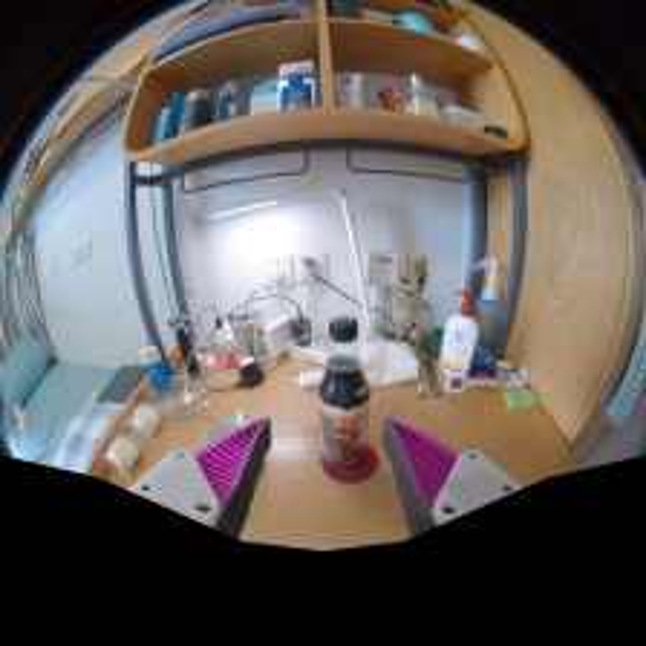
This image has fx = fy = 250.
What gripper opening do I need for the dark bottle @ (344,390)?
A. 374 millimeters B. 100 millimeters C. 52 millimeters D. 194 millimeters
C
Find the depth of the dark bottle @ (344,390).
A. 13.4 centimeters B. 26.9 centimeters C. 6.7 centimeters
B
